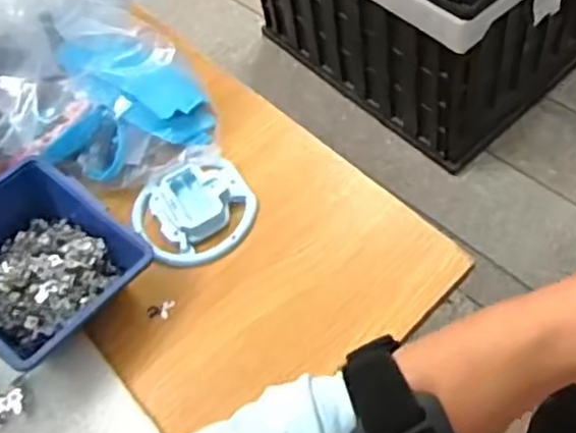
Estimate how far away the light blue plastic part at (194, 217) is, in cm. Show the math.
Edge pixels: (153, 253), (248, 184)
True size ≈ 9.7 cm
Apparent size = √((248 - 153)² + (253 - 184)²) = 117 px
Focal length ≈ 700 px
Depth = focal length × true size / apparent size = 700 × 9.7 / 117 = 58.0 cm
